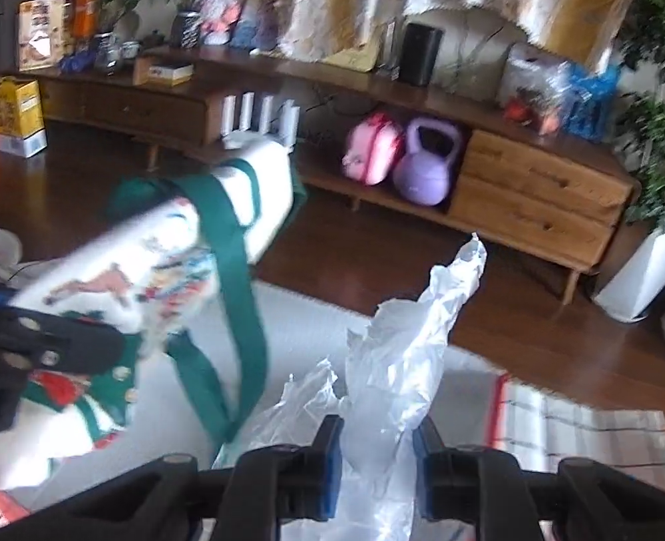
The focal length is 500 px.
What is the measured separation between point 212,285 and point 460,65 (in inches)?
64.40

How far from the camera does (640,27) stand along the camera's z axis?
3.671 ft

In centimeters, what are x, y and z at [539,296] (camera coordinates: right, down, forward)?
(66.7, 7.7, 150.6)

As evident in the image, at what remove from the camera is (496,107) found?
4.977ft

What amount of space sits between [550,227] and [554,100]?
0.382 metres

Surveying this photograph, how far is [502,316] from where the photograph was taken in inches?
55.38

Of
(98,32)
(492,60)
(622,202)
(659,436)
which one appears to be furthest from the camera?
(98,32)

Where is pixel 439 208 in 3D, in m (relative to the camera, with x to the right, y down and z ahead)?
(0.327, -0.195, 1.500)

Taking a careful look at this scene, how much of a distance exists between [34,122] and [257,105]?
993 mm

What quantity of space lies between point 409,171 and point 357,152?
0.167 m

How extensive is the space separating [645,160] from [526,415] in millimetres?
1294

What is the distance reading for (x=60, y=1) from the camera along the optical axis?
165.4cm

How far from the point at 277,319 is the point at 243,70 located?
1.360 m

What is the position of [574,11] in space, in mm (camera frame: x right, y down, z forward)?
(722, -823, 1255)

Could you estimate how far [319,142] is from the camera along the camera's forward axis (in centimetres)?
178.9

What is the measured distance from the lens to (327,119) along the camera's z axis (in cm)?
178.2

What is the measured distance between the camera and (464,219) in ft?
4.808

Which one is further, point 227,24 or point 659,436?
point 227,24

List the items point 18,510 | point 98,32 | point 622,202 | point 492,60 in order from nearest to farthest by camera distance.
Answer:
point 18,510
point 622,202
point 492,60
point 98,32

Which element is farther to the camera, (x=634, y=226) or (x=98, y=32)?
(x=98, y=32)

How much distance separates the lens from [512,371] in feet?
4.038

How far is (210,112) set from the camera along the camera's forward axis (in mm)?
1566

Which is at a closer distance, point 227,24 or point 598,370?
point 598,370
